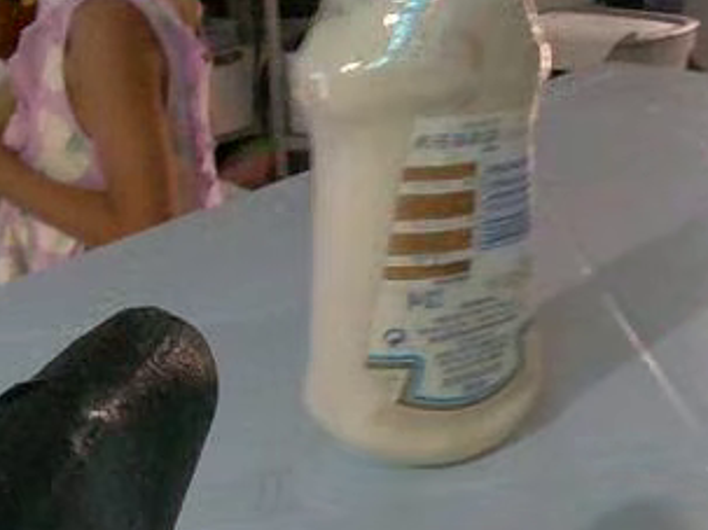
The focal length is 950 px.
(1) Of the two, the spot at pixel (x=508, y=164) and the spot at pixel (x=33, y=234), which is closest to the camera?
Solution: The spot at pixel (x=508, y=164)
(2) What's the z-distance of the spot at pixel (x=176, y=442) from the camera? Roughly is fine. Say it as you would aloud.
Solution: Four inches
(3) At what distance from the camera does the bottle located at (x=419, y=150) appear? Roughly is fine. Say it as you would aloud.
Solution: Eight inches
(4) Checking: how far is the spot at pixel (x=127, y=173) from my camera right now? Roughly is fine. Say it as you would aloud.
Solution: Thirty-two inches
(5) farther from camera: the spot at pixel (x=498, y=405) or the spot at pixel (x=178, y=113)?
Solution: The spot at pixel (x=178, y=113)
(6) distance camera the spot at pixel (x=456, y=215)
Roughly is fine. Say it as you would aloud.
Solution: Eight inches
